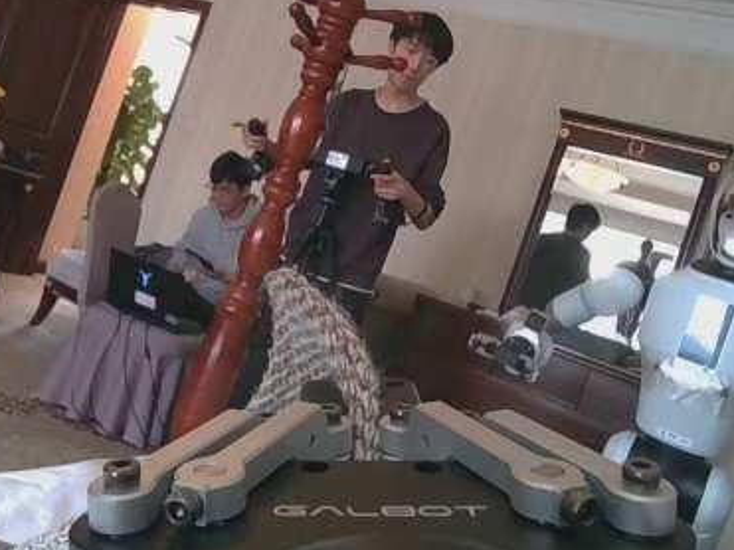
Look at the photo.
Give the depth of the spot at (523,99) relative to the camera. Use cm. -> Its depth is about 378.7 centimetres.
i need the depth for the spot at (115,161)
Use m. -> 5.407 metres.
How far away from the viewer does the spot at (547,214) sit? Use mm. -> The camera is 3618 millimetres from the spot at (547,214).
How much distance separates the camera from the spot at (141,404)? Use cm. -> Roughly 292.8 centimetres from the viewpoint.
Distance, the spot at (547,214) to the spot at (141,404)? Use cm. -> About 197.1 centimetres, straight-line.
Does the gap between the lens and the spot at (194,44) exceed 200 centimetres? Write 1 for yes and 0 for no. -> 1
